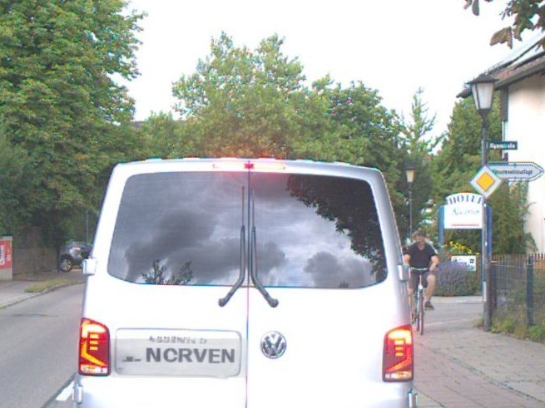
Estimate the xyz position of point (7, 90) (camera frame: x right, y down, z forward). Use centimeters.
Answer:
(-1024, -419, 5170)

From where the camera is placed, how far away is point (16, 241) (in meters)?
51.8

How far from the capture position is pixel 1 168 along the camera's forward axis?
45.7m

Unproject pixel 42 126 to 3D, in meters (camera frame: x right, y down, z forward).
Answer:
(-8.95, -2.85, 51.83)

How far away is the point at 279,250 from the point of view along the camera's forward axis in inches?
271

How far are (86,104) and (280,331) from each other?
156ft

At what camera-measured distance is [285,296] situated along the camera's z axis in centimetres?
711

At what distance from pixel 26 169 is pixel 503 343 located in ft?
109

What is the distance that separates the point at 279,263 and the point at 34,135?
44549 millimetres

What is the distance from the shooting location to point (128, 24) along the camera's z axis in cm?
5719

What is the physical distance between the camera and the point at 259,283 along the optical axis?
269 inches

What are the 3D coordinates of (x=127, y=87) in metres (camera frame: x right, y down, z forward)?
(-6.28, -4.80, 57.98)

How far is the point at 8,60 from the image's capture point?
169 feet

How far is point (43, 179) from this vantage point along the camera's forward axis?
5134cm

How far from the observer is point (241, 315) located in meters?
6.85
